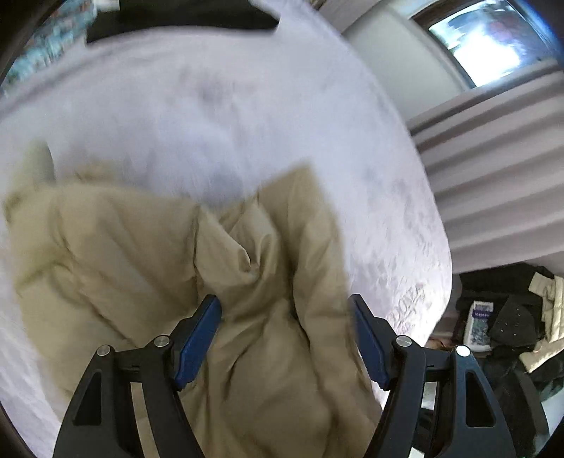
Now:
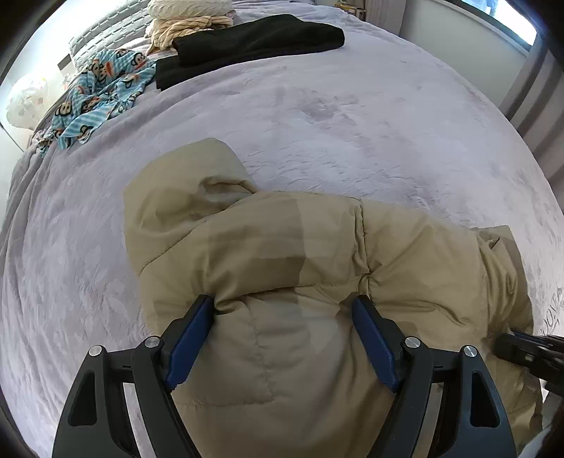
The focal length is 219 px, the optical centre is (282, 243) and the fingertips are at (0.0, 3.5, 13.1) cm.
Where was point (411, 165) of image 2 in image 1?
[276, 159]
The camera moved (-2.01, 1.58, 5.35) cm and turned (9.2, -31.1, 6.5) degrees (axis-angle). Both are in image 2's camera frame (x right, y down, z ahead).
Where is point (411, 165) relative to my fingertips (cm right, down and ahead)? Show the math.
In image 1: (276, 159)
Lens distortion: too large to triangulate
Estimated depth ≈ 23.1 cm
Right of the camera ≈ 16.4 cm
Down from the camera ≈ -9.9 cm
Offset = (right, down, depth) - fingertips = (16.4, -9.9, 23.1) - (0.0, 3.5, 13.1) = (16.4, -13.4, 10.0) cm
Between the fingers? no
